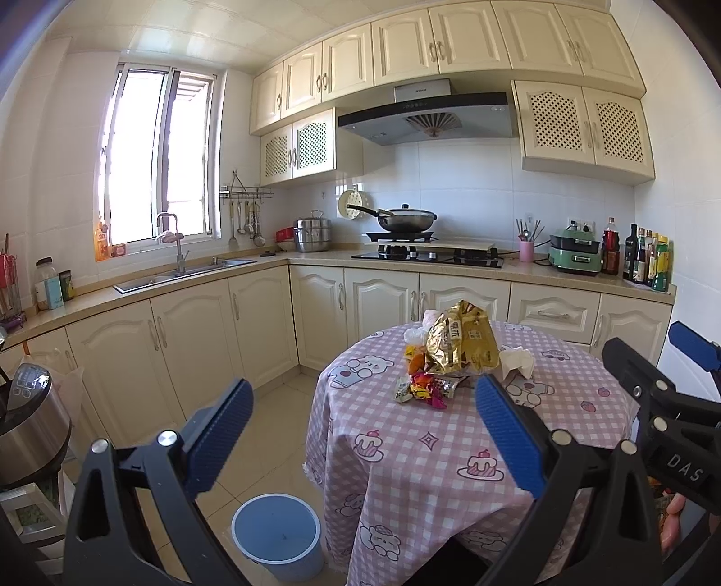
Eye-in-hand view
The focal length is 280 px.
<question>Camera distance of the spot at pixel 475,217? (in inches)</question>
<answer>59.8</answer>
<question>Taking depth into account, what's the distance between the spot at pixel 376,446 and the spot at pixel 368,382? (in inches)</question>
<answer>6.1</answer>
<question>What's the z-distance of the spot at pixel 376,446 from the camera? (in inches)</question>
<answer>12.2</answer>
<question>Which one is deeper in the image, the spot at pixel 386,302 or the spot at pixel 368,382?</question>
<answer>spot at pixel 386,302</answer>
<question>Between the spot at pixel 501,136 and the spot at pixel 537,322, which is further from where the shot was taken?</question>
<answer>spot at pixel 501,136</answer>
<question>What's the camera's distance to the spot at pixel 546,113? (in inches)</question>
<answer>35.1</answer>
<question>Measure how far the spot at pixel 475,217 and the spot at pixel 537,322 are from each other. (in inches)</question>
<answer>31.5</answer>
